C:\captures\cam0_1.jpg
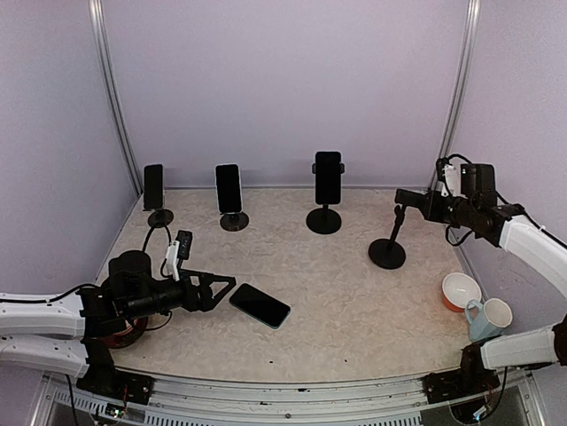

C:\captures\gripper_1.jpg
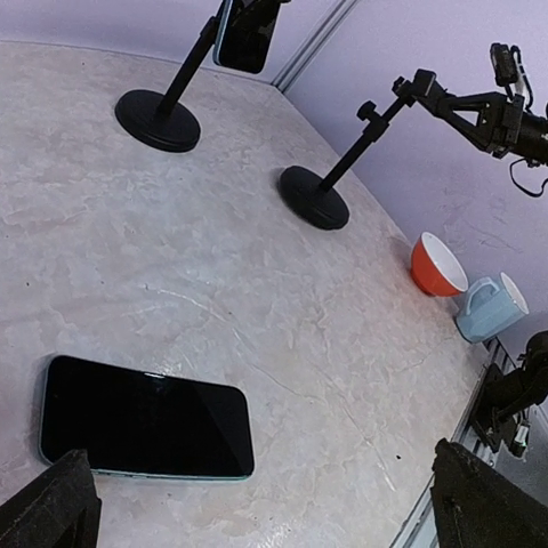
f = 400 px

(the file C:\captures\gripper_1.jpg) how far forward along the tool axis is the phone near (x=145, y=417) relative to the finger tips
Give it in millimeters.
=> 114 millimetres
